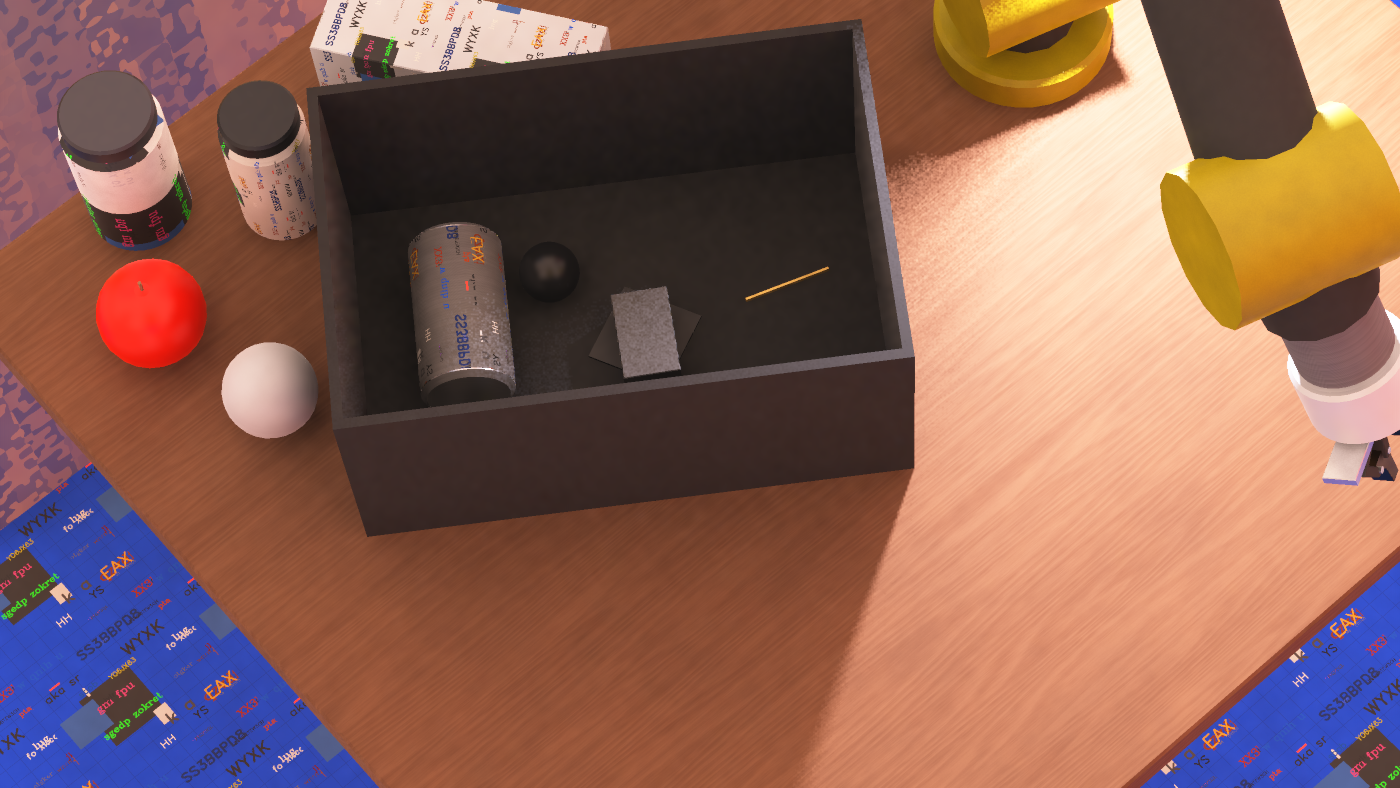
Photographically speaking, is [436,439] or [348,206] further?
[348,206]

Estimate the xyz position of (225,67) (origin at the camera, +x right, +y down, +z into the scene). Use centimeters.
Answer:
(-41.6, -28.6, 322.8)

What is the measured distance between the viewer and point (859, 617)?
249.0 centimetres

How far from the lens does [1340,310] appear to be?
7.006ft

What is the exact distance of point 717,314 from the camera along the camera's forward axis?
259.4cm

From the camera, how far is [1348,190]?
208.2cm

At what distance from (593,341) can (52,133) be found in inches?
28.68

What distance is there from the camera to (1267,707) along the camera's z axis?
133.25 inches

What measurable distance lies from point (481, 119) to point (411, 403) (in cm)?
20.5

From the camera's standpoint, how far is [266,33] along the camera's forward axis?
3235mm

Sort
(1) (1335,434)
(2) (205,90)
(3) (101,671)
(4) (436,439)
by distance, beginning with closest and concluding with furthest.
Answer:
(1) (1335,434) → (4) (436,439) → (2) (205,90) → (3) (101,671)

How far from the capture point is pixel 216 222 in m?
2.65

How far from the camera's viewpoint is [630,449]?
96.82 inches

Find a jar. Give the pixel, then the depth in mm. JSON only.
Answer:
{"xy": [123, 160], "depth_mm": 2534}

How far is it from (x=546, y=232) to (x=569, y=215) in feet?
0.07

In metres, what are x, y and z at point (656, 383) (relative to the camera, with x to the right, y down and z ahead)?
(-0.028, -0.007, 2.386)

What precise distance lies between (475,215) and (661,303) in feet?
0.55

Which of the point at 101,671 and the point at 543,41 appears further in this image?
the point at 101,671
